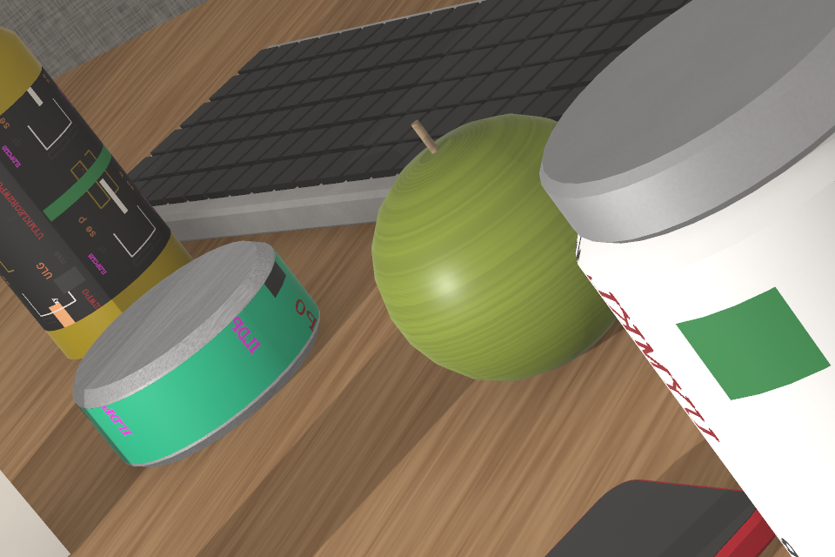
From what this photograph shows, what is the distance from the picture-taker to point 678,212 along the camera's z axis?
53.5 centimetres

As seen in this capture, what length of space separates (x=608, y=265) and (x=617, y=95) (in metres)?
0.040

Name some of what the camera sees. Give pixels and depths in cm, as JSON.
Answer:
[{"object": "can", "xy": [197, 354], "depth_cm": 93.7}]

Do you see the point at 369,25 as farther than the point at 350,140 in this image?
Yes

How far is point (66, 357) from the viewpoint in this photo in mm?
1144

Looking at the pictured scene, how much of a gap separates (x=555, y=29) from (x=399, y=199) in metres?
0.248

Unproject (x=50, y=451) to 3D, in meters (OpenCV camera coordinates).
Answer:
(-0.135, 0.063, 1.056)

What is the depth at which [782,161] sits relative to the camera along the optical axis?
0.528 meters

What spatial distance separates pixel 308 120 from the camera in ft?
3.742

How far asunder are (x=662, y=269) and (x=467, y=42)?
556mm

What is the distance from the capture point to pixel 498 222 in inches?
30.70

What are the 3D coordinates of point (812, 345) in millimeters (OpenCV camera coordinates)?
(74, 12, 539)

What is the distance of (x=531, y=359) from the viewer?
79.6cm

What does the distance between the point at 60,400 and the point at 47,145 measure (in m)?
0.097

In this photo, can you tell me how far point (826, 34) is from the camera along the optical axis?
531 mm

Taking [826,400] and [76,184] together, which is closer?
[826,400]

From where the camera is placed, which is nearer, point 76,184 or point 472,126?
point 472,126

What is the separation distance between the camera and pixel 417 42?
1.136 metres
